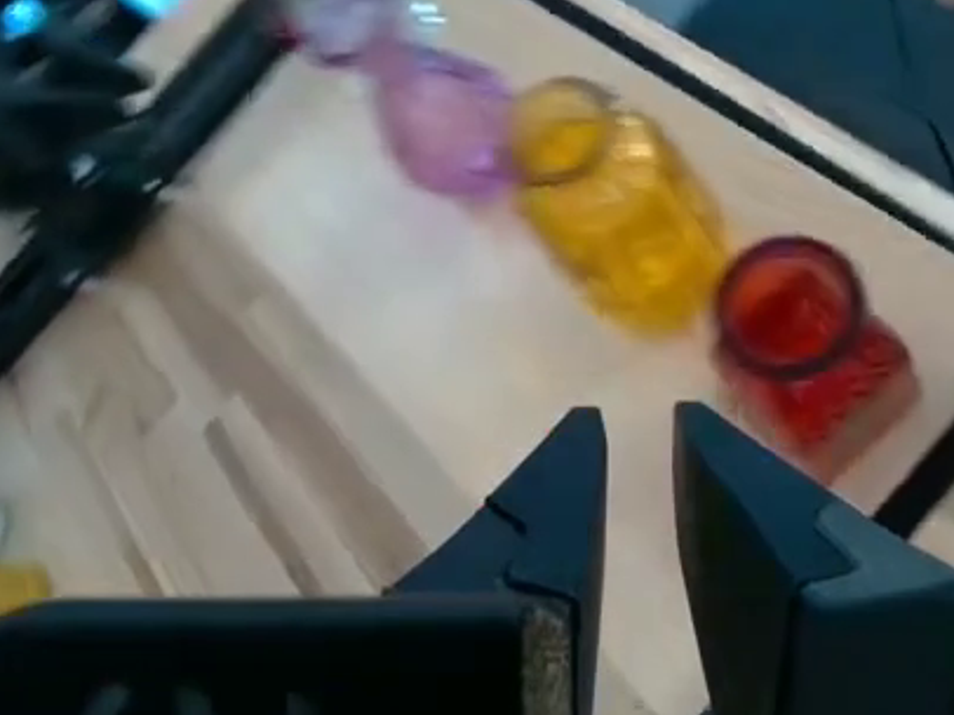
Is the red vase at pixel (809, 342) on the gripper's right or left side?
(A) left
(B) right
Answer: (B)
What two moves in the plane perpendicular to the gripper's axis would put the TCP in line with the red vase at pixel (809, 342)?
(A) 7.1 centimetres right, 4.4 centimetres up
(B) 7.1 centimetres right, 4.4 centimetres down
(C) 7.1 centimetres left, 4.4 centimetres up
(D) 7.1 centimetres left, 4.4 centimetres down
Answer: (B)
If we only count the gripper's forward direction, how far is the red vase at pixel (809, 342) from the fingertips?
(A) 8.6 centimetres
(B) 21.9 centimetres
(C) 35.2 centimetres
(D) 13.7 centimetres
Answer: (D)
